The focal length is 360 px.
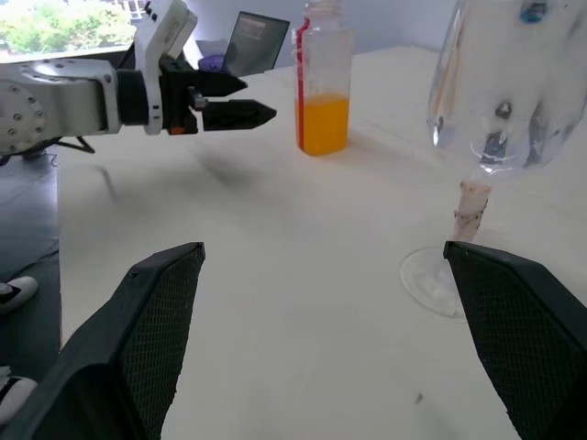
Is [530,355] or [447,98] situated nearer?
[530,355]

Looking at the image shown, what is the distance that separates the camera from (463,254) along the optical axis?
0.094m

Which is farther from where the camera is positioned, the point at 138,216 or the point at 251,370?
the point at 138,216

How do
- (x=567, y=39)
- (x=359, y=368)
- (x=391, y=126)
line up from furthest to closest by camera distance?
(x=391, y=126)
(x=359, y=368)
(x=567, y=39)

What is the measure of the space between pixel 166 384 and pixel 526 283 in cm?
7.4

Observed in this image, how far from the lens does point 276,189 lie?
1.175ft

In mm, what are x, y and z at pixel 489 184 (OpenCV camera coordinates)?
(103, -17, 178)

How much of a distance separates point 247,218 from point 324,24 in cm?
20.7

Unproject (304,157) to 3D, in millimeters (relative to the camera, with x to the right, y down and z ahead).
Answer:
(24, -70, 414)

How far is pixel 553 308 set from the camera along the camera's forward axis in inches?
2.52

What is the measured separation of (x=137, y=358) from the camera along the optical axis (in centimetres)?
6.1

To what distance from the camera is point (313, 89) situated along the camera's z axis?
374mm

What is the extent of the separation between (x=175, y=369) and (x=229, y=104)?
29.7 cm

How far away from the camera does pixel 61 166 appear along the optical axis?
0.408 meters

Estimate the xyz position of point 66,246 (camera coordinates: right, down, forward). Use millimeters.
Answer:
(-178, 23, 297)

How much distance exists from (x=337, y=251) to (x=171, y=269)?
8.39 inches

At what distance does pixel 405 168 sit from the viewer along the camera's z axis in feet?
1.268

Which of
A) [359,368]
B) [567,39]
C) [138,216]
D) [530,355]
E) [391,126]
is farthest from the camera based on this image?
[391,126]

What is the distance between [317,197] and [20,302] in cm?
124.6

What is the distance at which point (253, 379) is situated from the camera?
19.6 centimetres

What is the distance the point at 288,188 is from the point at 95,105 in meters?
0.184

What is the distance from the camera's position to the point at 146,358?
64mm
